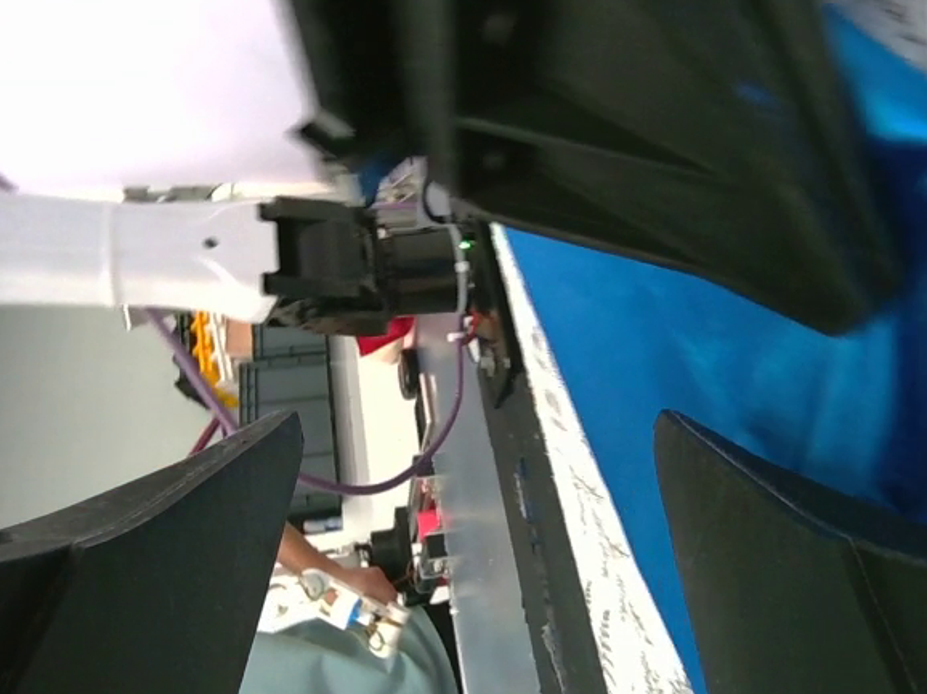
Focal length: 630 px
The side offset from the fingertips to the cloth at (x=878, y=412) works out to 7 centimetres right.
The cloth at (x=878, y=412) is at a depth of 11 centimetres.
